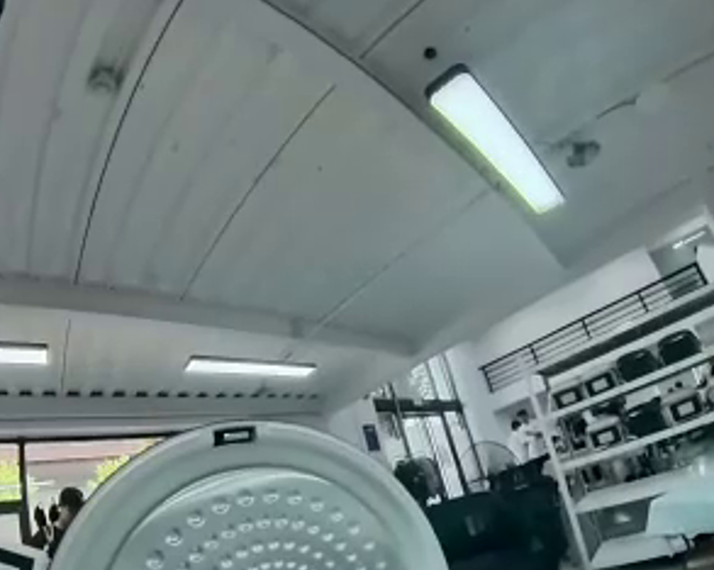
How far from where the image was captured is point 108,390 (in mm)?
3372

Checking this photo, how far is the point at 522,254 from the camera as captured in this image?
10.411 feet

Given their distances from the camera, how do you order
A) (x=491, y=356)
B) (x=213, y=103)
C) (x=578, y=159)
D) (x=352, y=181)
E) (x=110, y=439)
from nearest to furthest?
(x=213, y=103) < (x=578, y=159) < (x=352, y=181) < (x=110, y=439) < (x=491, y=356)

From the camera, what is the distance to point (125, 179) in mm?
1780

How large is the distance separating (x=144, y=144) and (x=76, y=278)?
3.561 feet

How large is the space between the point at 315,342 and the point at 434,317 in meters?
1.33

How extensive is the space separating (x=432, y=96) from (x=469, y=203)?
118.1 cm

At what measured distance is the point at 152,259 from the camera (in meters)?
2.27

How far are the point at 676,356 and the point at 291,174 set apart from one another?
2.84 meters

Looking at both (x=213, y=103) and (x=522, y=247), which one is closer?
(x=213, y=103)

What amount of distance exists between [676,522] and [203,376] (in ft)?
13.66

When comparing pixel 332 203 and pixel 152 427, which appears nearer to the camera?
pixel 332 203

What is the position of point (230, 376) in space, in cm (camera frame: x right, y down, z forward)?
(-139.1, 93.2, 388.2)

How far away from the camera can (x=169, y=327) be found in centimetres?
258.6

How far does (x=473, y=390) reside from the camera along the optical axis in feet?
18.61

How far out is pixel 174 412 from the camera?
3.80m

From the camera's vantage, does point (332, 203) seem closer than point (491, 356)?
Yes

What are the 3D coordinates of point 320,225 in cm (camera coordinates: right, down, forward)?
(-23.1, -38.0, 243.7)

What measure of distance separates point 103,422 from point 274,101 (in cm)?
347.1

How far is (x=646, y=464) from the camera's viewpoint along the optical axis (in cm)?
296.5

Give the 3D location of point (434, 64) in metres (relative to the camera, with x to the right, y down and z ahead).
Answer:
(0.328, -1.049, 1.699)

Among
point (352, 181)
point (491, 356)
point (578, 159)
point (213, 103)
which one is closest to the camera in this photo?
point (213, 103)

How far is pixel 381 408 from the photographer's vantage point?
16.181 ft
